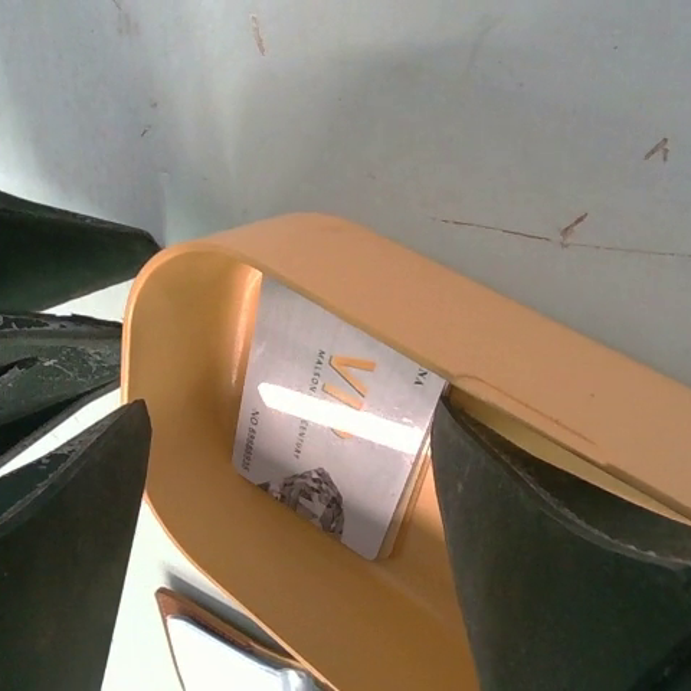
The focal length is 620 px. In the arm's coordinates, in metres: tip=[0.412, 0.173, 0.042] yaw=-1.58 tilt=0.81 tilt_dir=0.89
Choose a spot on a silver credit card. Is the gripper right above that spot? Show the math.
Silver credit card: pixel (337, 396)
Spot straight below the gripper: (332, 388)
Gap right in the picture: about 0.002 m
Gap up in the picture: about -0.003 m
Picture right, in the arm's axes = (cos(yaw), sin(yaw)) = (cos(-1.58), sin(-1.58)) = (-0.009, -1.000)
Picture up, in the arm's axes = (-sin(yaw), cos(yaw)) = (1.000, -0.009)
Move = gap right * picture right + gap up * picture up = 0.002 * (-0.009, -1.000) + (-0.003) * (1.000, -0.009) = (-0.003, -0.002) m
Target = tip + move = (0.412, 0.173) + (-0.003, -0.002) = (0.409, 0.171) m
Distance to move = sqrt((-0.003)^2 + (-0.002)^2) = 0.004 m
Lined up (within 0.02 m)? 0.004 < 0.02, so yes
